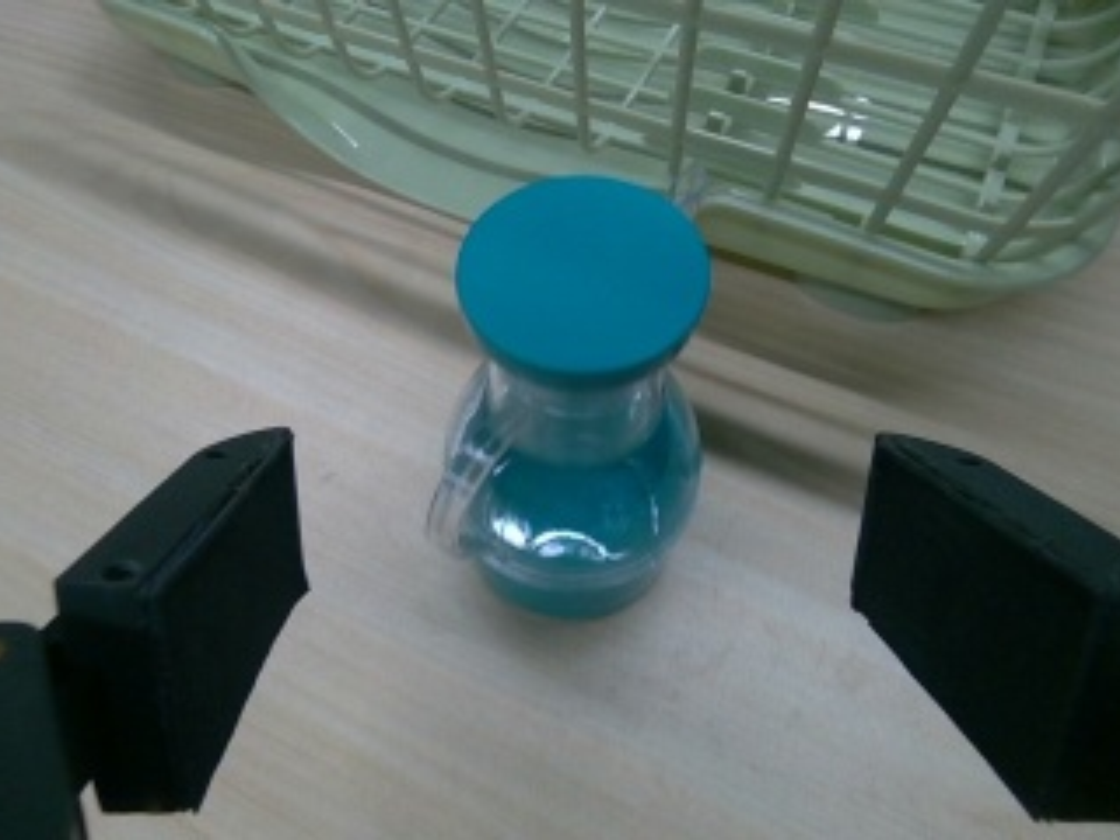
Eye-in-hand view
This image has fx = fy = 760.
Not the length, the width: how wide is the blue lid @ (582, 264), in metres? 0.04 m
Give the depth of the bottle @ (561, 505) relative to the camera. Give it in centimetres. 16 cm
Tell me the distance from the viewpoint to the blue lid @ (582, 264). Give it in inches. 5 in
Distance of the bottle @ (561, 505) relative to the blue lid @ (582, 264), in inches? 2 in
